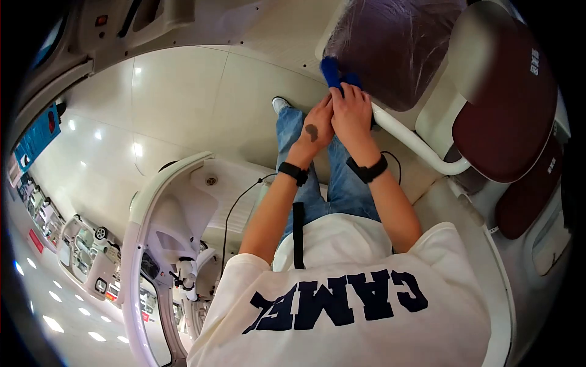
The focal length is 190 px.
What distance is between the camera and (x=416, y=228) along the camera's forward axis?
0.325 m

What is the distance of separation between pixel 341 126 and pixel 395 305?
32.0cm

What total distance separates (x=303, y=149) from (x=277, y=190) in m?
0.103

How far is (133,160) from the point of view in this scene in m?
1.376

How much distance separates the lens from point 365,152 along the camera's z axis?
33.6cm

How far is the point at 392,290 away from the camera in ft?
0.658

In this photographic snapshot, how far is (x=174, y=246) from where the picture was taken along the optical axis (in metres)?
0.874

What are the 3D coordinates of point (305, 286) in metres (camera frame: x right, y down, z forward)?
(0.021, 0.149, 0.250)

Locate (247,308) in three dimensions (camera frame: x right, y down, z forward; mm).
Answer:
(-67, 186, 236)

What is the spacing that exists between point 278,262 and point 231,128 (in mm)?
1168

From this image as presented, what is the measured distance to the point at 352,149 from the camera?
1.139 feet

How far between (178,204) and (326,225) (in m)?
0.933

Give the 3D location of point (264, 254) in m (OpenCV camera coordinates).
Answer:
(-0.054, 0.135, 0.350)

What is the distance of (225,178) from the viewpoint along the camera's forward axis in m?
1.179

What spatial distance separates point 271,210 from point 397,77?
0.488 meters

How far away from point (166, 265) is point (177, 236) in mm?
395

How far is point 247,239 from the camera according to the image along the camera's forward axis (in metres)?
0.350

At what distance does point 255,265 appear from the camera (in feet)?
1.023
